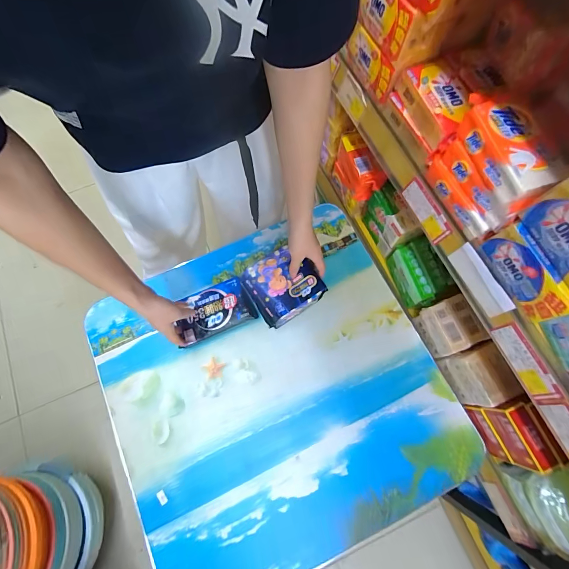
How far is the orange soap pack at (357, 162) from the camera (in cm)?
63.5
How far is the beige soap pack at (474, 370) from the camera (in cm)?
54.5
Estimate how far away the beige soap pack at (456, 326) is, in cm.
57.5
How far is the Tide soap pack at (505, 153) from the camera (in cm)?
33.4
